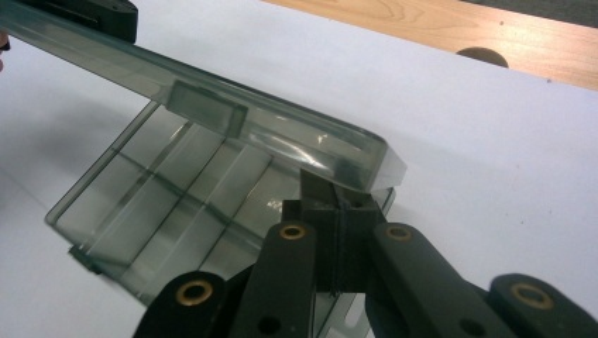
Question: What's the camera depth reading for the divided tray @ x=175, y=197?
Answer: About 23.8 cm.

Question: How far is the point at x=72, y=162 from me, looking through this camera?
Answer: About 28.1 cm.

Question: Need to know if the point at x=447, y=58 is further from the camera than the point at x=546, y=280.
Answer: Yes.

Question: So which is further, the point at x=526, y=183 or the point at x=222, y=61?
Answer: The point at x=222, y=61.

